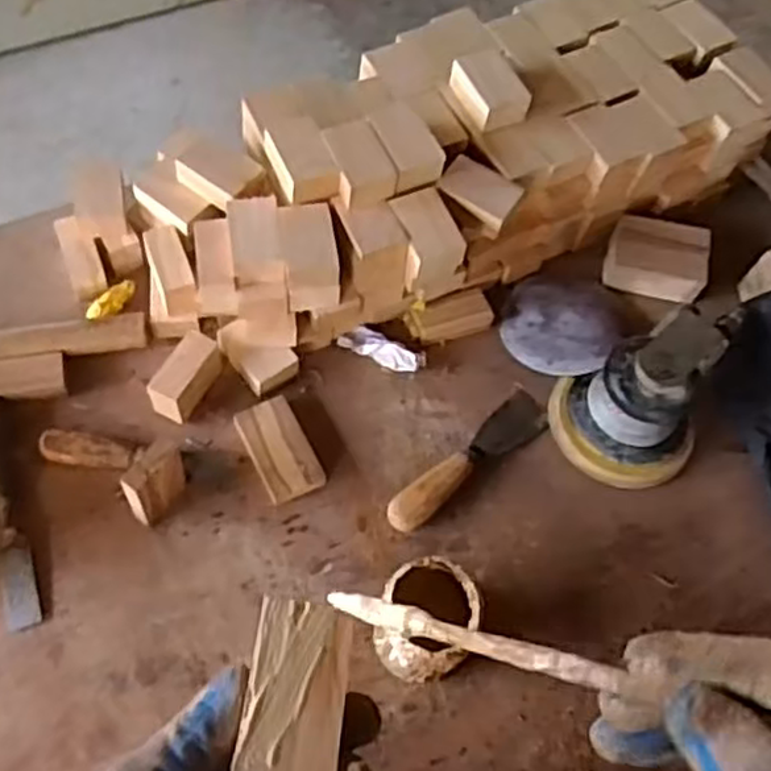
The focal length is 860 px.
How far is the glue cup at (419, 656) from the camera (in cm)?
59.0
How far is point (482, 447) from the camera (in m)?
0.679
